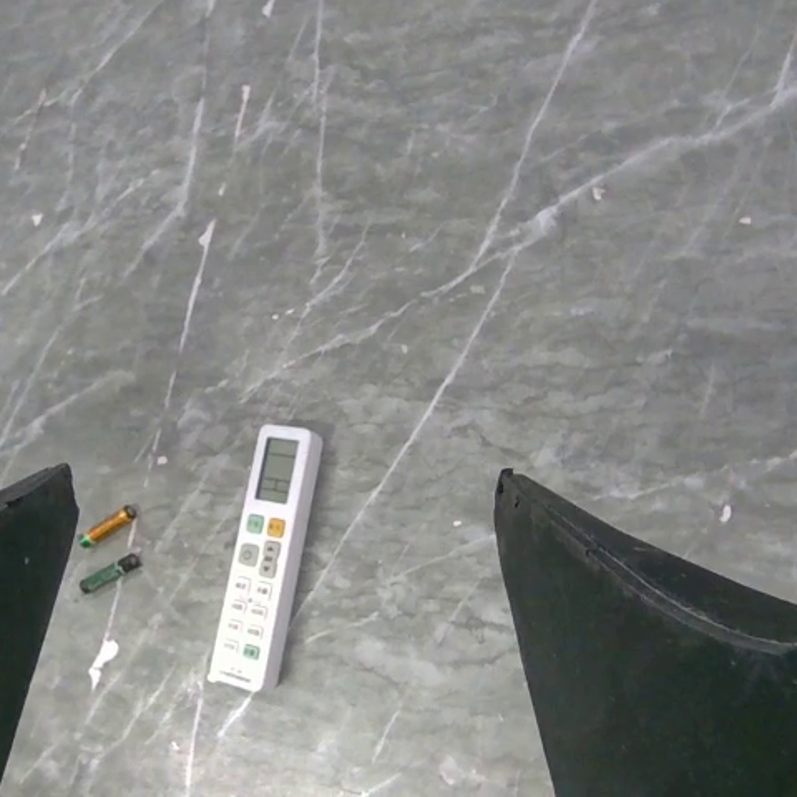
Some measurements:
Taking the top-left corner as the origin, which would have the minimum y pixel coordinate, the orange-gold battery at (122, 518) or the white fleck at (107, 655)?
(A) the orange-gold battery
(B) the white fleck
A

Would sliding the white fleck leftward in the image start closing the horizontal gap to the remote?
(A) yes
(B) no
B

Panning which way, left or right, would be a mistake if you want the orange-gold battery at (122, 518) centred in the shot?
(A) right
(B) left
A

After a horizontal flip of the picture, which one should I tell a viewer is the leftmost, the orange-gold battery at (122, 518) or the remote?
(A) the remote
(B) the orange-gold battery
A

With pixel columns counted from the left edge, is the white fleck's column minus the centre column positive or negative?
(A) negative
(B) positive
A

